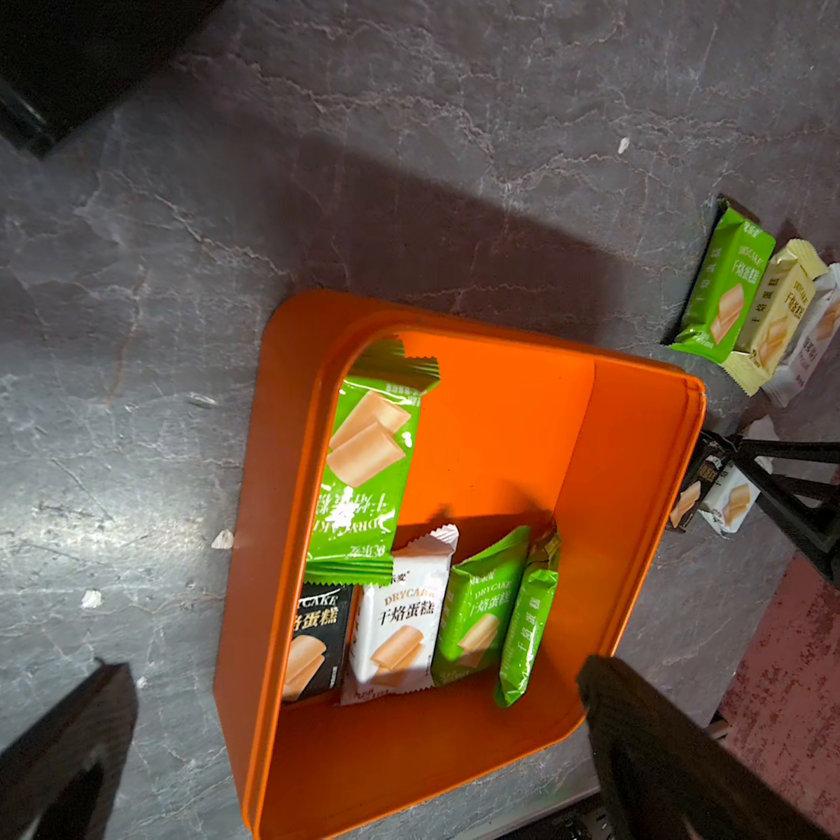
Assuming x increases rightward, does the white packet at (834, 290) have a larger x-coordinate than the image's centre pixel? yes
In a 180-degree rotated copy of this photo, is the gripper to the left of the green foil cookie packet at (740, 249)? no
